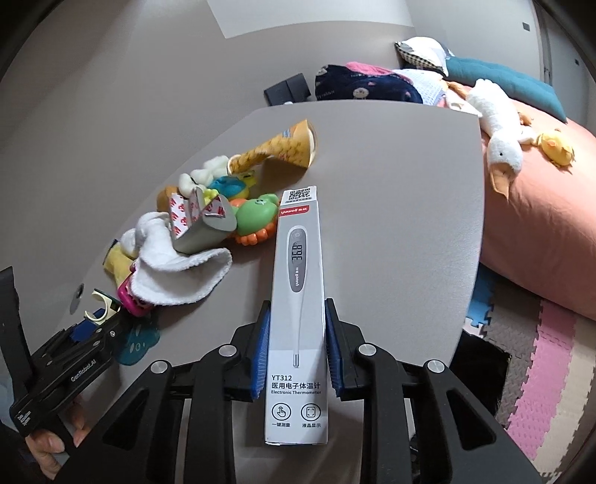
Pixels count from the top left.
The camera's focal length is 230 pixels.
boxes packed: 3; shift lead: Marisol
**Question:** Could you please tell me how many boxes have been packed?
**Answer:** So far, 3 boxes have been packed.

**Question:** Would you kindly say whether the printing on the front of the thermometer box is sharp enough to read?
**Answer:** Yes, mostly readable

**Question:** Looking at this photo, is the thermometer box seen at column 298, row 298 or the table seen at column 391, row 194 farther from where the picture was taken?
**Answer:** the table

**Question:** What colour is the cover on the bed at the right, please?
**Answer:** Peachy pink

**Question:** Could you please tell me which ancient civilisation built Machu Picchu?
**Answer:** Machu Picchu was built by the Inca civilisation.

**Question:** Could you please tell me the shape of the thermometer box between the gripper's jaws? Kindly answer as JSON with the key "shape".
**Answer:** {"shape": "long rectangular box"}

